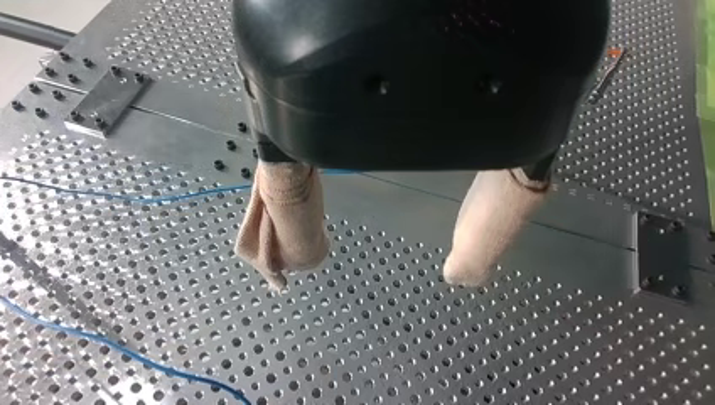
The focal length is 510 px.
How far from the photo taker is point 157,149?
556 mm

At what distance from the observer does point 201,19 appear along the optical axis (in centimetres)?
68.6

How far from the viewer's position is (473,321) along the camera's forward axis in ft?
1.556

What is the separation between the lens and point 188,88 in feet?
2.006

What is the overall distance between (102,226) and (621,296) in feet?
1.671

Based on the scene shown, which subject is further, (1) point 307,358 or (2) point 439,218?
(2) point 439,218

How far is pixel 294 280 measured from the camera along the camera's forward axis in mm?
481

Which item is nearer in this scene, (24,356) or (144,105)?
(24,356)

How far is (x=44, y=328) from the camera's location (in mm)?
437

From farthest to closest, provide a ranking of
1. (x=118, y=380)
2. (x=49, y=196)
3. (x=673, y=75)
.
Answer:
(x=673, y=75), (x=49, y=196), (x=118, y=380)

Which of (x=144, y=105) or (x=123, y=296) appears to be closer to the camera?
(x=123, y=296)

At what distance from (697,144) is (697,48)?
208 millimetres

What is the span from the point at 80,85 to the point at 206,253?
0.925 feet

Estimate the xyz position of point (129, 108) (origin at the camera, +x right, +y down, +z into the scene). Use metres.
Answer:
(-0.266, -0.124, 0.584)

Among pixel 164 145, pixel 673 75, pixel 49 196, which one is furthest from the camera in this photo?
pixel 673 75

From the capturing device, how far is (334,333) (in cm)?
45.5

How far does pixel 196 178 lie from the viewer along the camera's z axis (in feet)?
1.770

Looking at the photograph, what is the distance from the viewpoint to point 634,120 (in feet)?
2.124

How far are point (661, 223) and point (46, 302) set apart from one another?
0.611 meters

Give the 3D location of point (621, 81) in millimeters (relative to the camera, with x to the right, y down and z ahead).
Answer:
(345, -183, 688)

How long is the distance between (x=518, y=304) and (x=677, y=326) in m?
0.153

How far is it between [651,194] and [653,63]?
0.246 metres

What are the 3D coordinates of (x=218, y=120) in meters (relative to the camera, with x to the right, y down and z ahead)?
(-0.166, -0.112, 0.587)
